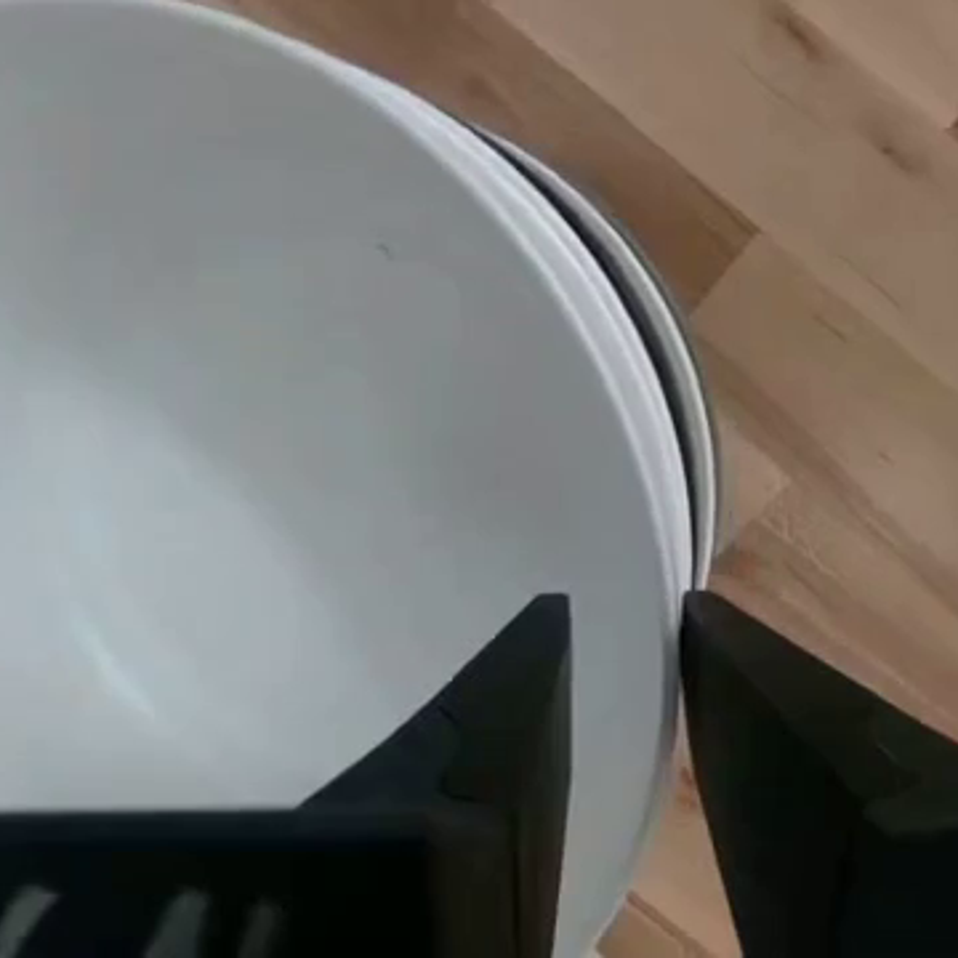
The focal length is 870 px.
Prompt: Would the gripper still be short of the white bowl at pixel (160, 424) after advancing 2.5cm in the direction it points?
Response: yes

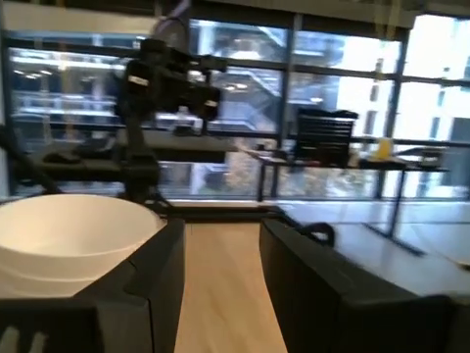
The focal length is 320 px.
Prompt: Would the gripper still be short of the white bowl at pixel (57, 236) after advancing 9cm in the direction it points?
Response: yes

